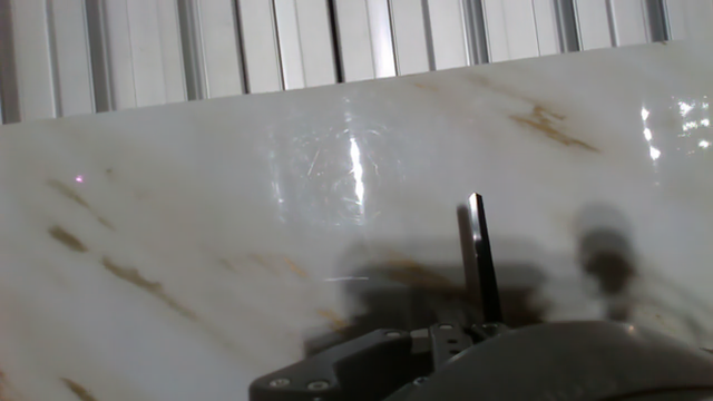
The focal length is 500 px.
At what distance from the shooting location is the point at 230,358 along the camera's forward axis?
0.238 meters

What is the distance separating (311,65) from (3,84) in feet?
0.489

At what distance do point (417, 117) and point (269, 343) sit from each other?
13.0 cm

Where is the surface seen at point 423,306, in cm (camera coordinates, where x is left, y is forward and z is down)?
(-2.9, 24.1, 5.0)

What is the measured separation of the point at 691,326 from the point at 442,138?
149 millimetres

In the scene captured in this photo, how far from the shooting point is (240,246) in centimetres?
24.1

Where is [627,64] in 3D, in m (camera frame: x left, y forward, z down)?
(-0.129, 0.247, -0.068)

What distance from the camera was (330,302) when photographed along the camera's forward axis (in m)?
0.240

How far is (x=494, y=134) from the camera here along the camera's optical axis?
24.5 centimetres

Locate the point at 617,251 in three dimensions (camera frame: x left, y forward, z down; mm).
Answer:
(-122, 243, 23)

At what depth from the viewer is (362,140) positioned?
0.244 metres

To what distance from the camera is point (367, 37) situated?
0.248 metres

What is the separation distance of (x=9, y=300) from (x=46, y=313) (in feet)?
0.062

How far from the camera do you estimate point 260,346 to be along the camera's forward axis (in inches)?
9.40

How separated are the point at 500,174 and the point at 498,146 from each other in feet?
0.045

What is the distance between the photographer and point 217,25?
9.73 inches

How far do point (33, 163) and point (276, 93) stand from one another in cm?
12.1

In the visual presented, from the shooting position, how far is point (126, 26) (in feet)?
0.808
